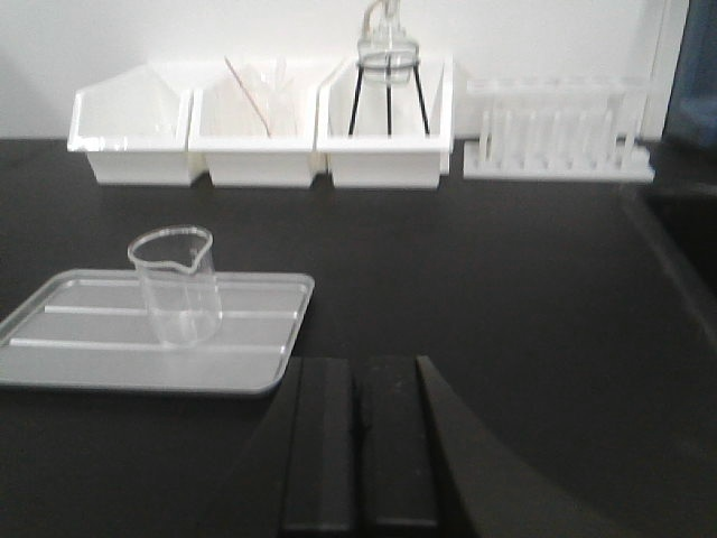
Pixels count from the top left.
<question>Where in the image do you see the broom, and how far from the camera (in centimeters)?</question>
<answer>This photo doesn't show any broom.</answer>
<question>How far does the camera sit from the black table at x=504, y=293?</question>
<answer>46.9 centimeters</answer>
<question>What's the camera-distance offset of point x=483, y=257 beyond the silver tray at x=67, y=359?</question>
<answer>12.3 centimeters</answer>
